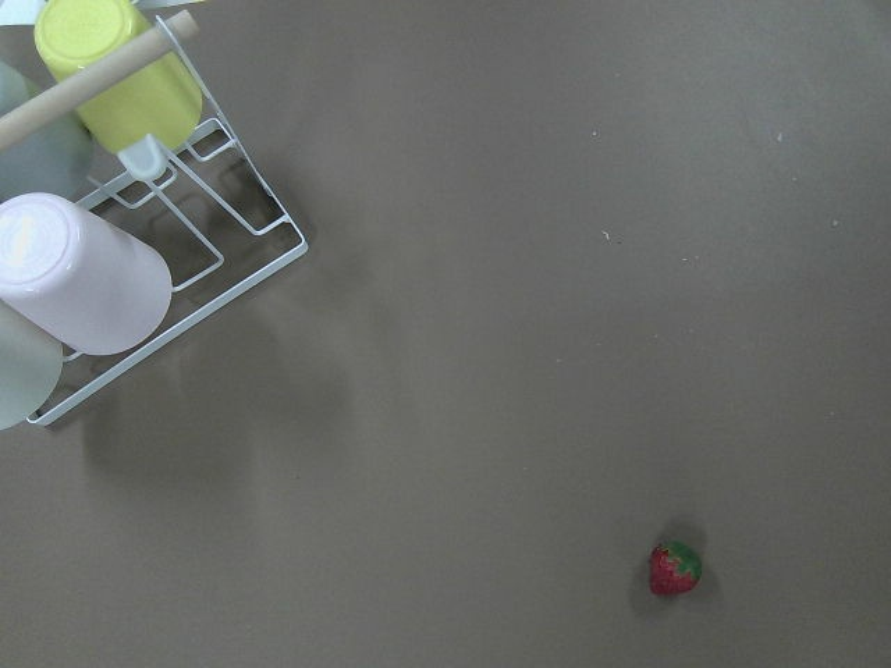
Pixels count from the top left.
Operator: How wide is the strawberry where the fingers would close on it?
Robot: 30 mm.
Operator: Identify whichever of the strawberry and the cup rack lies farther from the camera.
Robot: The cup rack.
